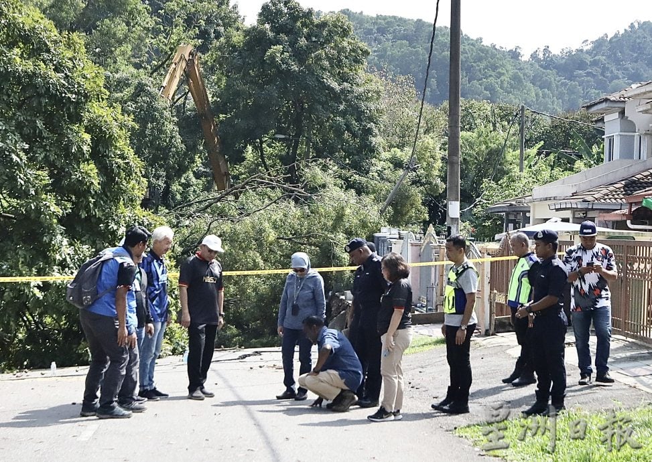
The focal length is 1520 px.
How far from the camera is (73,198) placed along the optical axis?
89.7 feet

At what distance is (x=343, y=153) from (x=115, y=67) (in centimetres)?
1169

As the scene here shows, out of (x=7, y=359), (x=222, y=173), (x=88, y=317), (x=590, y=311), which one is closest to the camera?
(x=88, y=317)

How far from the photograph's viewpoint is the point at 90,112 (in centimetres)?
2759

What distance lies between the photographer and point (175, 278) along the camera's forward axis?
2952 centimetres

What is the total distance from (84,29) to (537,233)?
196ft

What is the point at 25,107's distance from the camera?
26.7 m

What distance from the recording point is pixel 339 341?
16.2 m

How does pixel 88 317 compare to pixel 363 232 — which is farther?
pixel 363 232

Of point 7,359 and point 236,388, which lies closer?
point 236,388

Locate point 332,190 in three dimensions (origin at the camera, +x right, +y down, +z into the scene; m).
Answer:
(0.20, -1.20, 45.00)

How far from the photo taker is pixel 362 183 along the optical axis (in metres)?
59.2

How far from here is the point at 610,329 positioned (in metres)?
17.2

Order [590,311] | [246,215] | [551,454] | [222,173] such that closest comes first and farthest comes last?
1. [551,454]
2. [590,311]
3. [246,215]
4. [222,173]

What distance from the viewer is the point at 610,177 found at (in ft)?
147

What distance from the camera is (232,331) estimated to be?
134 ft

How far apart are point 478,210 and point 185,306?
2379 inches

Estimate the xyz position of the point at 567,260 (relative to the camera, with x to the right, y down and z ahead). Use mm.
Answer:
(2857, 353, 18047)

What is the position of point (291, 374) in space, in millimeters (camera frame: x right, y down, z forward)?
(-395, 1663, 17625)

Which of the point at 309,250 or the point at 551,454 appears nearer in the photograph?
the point at 551,454

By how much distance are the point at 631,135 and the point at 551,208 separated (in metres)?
5.03

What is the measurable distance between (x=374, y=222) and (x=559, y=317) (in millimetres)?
29383

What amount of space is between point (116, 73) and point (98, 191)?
3428cm
